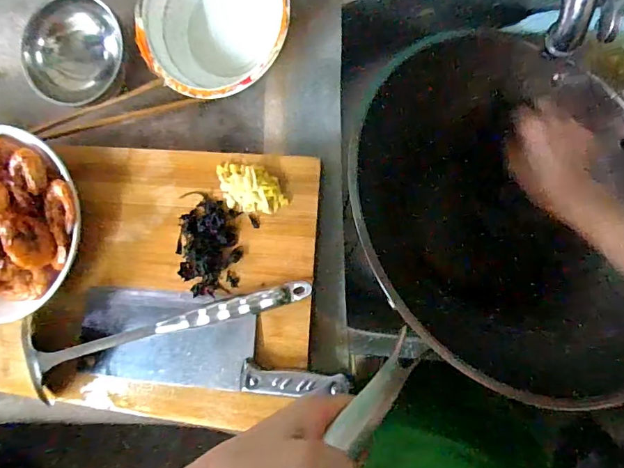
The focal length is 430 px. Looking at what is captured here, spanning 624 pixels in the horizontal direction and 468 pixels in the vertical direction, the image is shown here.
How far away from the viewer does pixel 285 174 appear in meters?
0.429

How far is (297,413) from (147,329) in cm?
24.3

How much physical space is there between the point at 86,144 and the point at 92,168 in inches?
1.12

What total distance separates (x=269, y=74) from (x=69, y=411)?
0.423 meters

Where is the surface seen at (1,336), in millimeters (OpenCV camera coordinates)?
(-346, 113, 508)

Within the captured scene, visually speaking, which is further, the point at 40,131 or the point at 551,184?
the point at 40,131

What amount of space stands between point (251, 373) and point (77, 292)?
0.667 ft

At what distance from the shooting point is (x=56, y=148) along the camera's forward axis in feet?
1.516

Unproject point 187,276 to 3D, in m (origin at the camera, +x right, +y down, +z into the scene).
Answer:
(-0.125, 0.043, 0.447)

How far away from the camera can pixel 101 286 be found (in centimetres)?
47.4

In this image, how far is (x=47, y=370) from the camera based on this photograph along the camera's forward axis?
42.9cm

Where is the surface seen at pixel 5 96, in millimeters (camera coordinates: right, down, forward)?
(-362, -163, 527)

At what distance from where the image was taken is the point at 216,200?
0.447 metres

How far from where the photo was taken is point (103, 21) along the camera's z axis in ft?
1.495

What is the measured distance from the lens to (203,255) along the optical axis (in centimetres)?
44.2

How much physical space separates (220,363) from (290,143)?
232 mm

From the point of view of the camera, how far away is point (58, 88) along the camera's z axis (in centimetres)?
46.6

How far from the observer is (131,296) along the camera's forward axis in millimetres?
473

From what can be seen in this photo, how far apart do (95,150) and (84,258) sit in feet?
0.376

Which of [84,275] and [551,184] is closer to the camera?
[551,184]

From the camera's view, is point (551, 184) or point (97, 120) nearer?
point (551, 184)
